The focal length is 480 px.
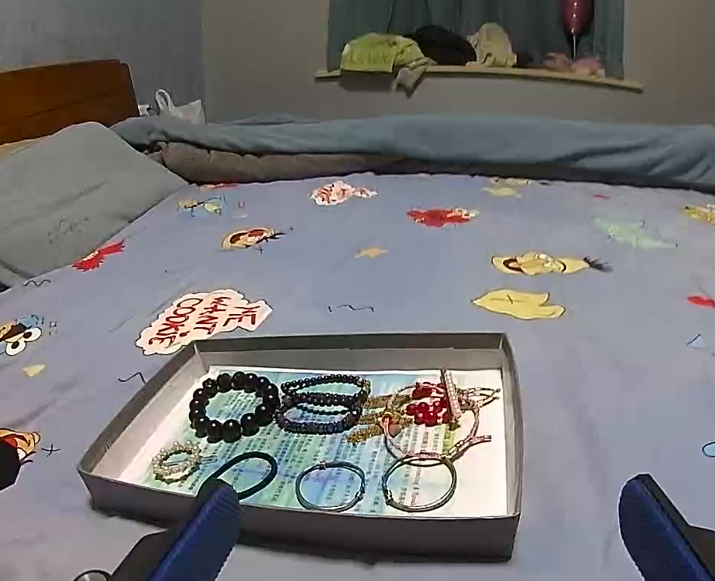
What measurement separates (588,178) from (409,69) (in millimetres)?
1359

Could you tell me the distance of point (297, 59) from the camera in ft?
7.42

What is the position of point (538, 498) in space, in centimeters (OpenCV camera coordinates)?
(10.5, 12.1, 24.5)

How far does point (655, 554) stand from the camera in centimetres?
7.2

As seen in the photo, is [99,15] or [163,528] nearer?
[163,528]

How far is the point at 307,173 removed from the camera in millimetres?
1257

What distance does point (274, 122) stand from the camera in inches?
61.29

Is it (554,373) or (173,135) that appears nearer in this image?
(554,373)

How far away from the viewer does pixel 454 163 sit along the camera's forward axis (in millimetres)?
1190

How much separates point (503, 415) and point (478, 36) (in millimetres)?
2530

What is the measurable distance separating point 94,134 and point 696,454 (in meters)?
1.50

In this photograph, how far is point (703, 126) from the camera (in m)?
0.99

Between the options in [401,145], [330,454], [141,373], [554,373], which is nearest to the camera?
[330,454]

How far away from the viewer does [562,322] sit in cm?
44.3

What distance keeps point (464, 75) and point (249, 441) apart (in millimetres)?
2224

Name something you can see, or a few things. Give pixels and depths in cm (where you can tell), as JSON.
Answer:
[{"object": "tray", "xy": [508, 527], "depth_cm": 20.1}, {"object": "black hair tie", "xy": [246, 469]}]

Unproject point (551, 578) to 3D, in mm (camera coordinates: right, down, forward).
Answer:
(94, 143, 191)

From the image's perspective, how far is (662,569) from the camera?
0.223 ft
